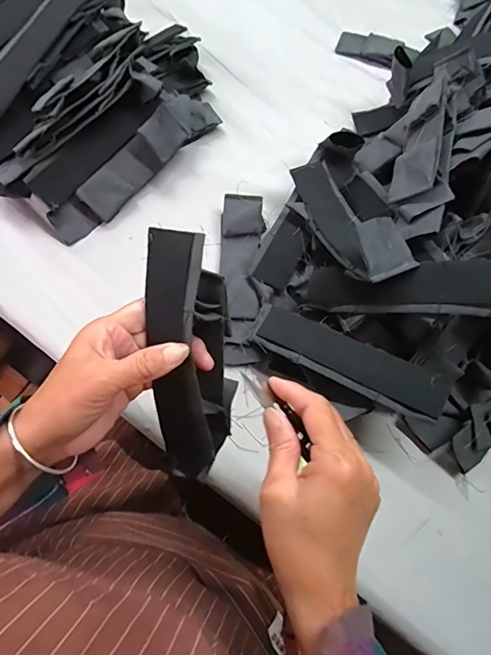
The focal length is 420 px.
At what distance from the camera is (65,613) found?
20.7 centimetres

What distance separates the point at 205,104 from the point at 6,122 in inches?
9.38

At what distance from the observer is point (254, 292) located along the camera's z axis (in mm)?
465

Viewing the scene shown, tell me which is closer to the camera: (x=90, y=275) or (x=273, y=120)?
(x=90, y=275)

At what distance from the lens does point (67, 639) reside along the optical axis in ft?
0.64

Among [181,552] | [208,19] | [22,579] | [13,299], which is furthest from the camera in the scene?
[208,19]

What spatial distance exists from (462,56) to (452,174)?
0.17 metres

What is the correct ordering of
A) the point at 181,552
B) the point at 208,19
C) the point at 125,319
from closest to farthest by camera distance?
the point at 125,319
the point at 181,552
the point at 208,19

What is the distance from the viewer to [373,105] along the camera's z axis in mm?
560

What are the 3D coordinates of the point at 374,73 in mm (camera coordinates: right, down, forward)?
(176, -346, 574)

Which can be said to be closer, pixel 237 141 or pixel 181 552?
pixel 181 552

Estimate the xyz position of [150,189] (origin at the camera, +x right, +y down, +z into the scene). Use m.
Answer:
(-0.115, -0.169, 0.516)

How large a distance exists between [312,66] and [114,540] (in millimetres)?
626

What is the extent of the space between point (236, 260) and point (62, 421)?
272 mm

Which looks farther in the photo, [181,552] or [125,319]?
[181,552]

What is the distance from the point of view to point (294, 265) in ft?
1.52

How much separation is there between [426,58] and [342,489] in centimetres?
51.2

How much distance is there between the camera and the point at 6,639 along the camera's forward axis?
0.603 ft

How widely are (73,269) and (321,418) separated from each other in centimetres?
36.0

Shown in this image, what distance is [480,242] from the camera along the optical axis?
37.4 cm

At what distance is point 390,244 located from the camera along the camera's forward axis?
0.37 meters

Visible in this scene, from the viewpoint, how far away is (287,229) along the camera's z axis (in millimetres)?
467

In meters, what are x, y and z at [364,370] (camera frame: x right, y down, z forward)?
(0.109, 0.040, 0.389)
